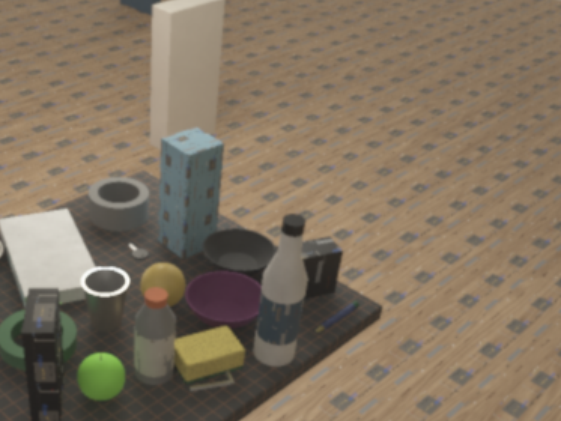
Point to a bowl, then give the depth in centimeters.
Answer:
(239, 250), 136.2 centimeters

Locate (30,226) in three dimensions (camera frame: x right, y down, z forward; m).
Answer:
(-0.426, 0.025, 1.318)

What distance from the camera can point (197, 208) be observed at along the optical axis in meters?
1.299

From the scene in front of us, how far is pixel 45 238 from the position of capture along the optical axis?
1293 millimetres

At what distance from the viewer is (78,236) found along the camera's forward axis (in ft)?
4.289

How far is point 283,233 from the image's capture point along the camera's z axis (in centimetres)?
103.9

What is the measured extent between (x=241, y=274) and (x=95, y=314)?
0.803 ft

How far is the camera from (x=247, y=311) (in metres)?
1.221

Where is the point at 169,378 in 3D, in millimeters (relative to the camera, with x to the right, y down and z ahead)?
(-154, 233, 1079)

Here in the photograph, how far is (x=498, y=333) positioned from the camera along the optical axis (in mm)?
2417

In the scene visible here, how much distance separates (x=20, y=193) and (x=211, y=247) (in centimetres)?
166.7

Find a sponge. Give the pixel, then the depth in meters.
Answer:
(208, 355), 1.081 meters

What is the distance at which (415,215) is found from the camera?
2.945 metres

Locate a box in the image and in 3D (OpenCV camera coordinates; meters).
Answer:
(188, 190), at (-0.146, -0.033, 1.264)

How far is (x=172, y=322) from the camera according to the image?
3.390ft
